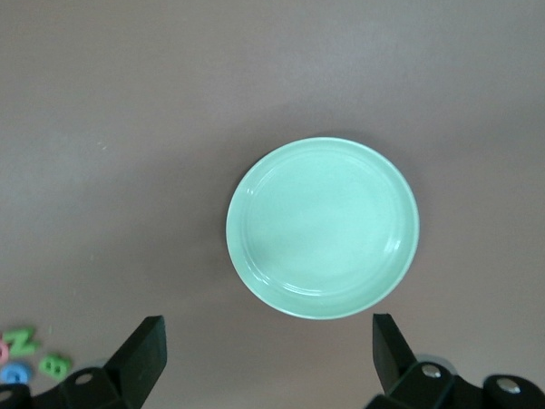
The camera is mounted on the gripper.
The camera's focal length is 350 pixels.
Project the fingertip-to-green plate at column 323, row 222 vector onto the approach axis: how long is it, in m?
approximately 0.218 metres

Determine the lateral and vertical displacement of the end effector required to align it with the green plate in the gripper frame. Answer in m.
0.046 metres right and 0.002 metres up

